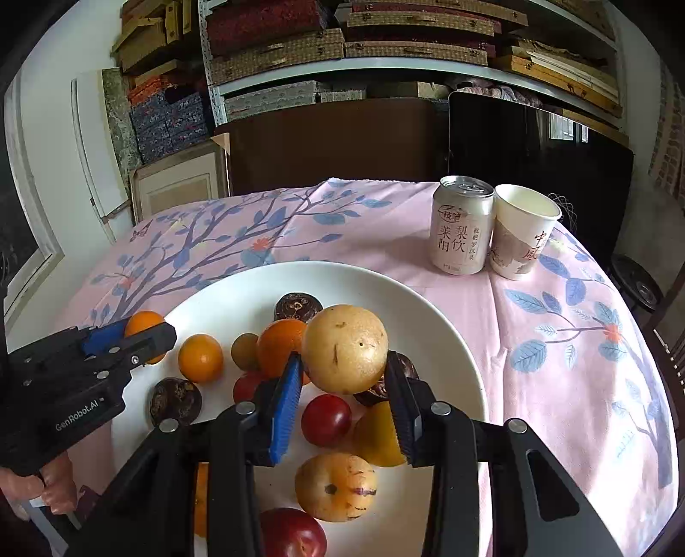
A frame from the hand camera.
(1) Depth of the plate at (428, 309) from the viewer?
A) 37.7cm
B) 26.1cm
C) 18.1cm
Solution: C)
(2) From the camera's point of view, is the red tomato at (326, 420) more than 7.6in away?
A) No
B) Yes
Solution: A)
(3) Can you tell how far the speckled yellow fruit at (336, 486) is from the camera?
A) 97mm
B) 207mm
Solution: A)
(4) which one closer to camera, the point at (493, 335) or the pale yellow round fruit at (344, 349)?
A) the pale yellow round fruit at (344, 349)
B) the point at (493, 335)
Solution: A)
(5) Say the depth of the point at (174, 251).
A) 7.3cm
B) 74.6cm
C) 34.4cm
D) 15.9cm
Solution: C)
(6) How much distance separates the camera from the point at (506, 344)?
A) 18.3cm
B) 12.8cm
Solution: A)
